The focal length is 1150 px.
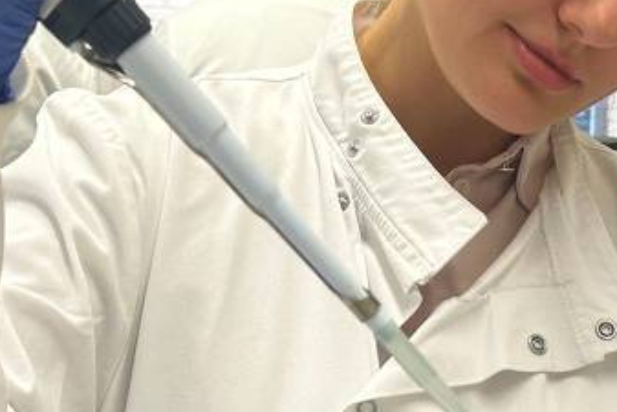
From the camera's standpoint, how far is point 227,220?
845 mm

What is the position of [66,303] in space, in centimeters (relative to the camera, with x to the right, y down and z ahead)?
(-15, 6, 75)

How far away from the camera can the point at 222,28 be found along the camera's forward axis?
197 cm

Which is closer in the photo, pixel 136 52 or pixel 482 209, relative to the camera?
pixel 136 52

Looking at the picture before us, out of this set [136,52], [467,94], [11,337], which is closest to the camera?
[136,52]

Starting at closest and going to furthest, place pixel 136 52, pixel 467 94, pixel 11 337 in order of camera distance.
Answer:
pixel 136 52, pixel 11 337, pixel 467 94

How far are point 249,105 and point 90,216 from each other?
0.61ft

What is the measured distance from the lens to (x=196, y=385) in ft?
2.66

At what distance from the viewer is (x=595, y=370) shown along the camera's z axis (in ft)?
2.86

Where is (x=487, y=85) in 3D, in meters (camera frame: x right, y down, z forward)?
(0.13, -0.09, 0.82)

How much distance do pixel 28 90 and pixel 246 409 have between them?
293mm

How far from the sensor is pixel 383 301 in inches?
33.4

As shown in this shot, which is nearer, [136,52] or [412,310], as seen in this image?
[136,52]

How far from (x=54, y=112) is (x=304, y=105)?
195 mm

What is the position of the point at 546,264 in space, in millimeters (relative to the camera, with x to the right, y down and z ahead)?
(190, 47, 907)

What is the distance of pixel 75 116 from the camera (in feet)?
2.75

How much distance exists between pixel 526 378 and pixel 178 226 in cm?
28

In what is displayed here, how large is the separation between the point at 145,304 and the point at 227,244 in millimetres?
72

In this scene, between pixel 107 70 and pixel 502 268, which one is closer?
pixel 107 70

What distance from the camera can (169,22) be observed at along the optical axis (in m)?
2.16

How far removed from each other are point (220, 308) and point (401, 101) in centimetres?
23

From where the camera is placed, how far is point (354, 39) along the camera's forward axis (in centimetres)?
94

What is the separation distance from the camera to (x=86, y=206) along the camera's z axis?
79 cm
